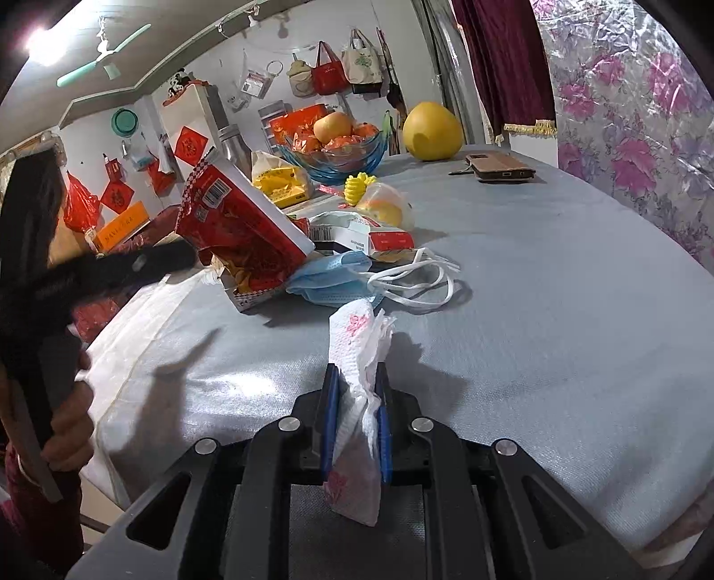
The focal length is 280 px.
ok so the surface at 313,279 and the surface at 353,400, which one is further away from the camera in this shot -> surface at 313,279
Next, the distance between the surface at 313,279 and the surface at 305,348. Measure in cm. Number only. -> 4.7
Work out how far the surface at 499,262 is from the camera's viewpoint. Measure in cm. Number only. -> 18.3
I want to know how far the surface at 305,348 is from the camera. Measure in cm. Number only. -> 16.9
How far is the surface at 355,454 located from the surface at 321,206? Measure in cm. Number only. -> 39.3
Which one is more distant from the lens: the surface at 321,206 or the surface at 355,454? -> surface at 321,206
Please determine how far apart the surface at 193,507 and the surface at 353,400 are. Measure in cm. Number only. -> 6.8
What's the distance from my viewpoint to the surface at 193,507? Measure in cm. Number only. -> 3.8
